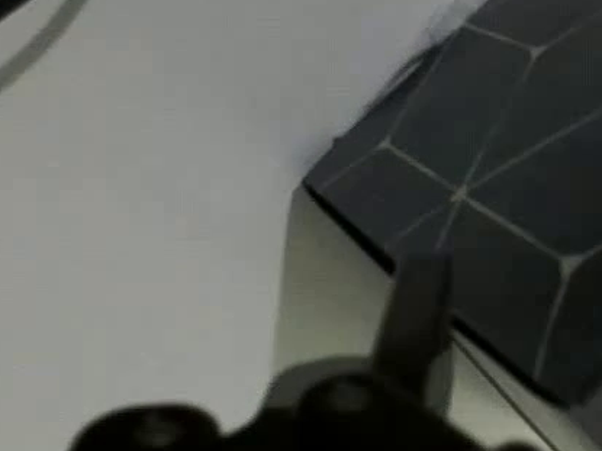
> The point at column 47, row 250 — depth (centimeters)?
~25.8 centimeters
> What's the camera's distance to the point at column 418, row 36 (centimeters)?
~26.5 centimeters
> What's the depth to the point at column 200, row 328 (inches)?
~10.7 inches
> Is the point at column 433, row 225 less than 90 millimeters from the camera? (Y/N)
N
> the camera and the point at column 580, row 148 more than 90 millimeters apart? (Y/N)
Y
